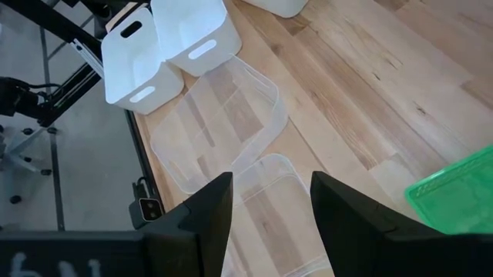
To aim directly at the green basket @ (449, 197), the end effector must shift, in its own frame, down.
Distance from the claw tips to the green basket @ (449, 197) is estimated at 289 mm.
